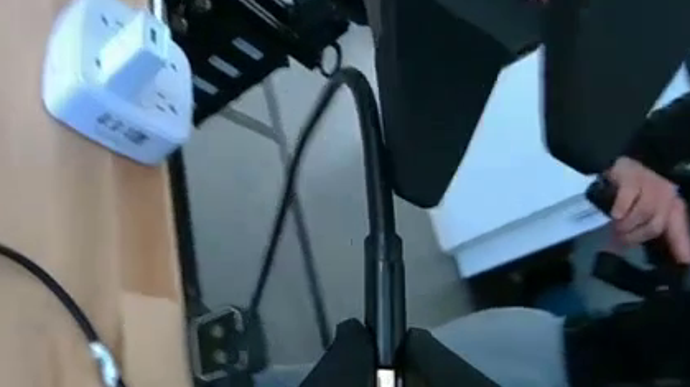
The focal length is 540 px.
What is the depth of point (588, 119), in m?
0.082
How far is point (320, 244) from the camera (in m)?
2.185
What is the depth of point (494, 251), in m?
3.323
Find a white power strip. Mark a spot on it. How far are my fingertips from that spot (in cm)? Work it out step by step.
Where the fingertips would meet: pixel (379, 349), depth ≈ 11.0 cm
White power strip: pixel (116, 81), depth ≈ 36.5 cm
Forward = object depth − fingertip depth = 36.5 − 11.0 = 25.5 cm
Right of the fingertips ≈ -15.7 cm
Down from the fingertips ≈ -13.9 cm
Distance = √(forward² + right² + down²) = √(25.5² + (-15.7)² + (-13.9)²) = 33.0 cm
